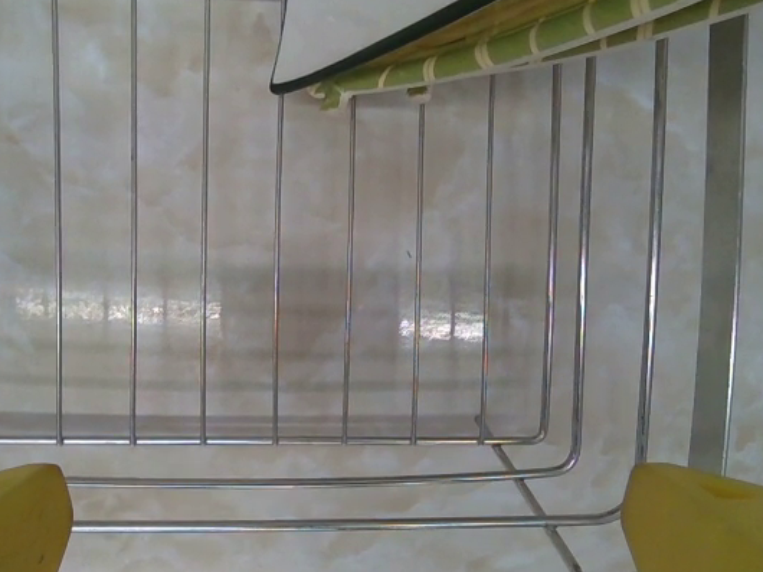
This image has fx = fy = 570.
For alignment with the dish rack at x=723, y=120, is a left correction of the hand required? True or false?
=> false
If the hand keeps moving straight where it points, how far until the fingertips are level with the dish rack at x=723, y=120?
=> Still 10.1 cm.
